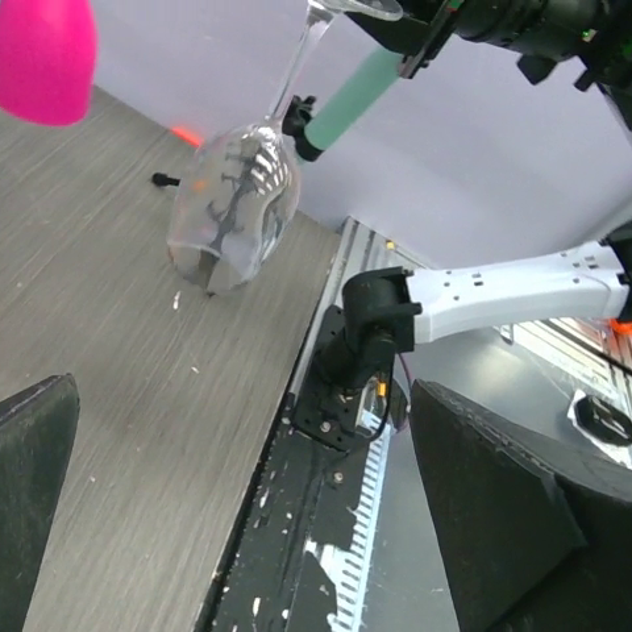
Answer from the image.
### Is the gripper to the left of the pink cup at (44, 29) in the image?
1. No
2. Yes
1

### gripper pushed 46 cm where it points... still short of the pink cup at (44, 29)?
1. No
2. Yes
1

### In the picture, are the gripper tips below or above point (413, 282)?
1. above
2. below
2

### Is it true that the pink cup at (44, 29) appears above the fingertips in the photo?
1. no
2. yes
2

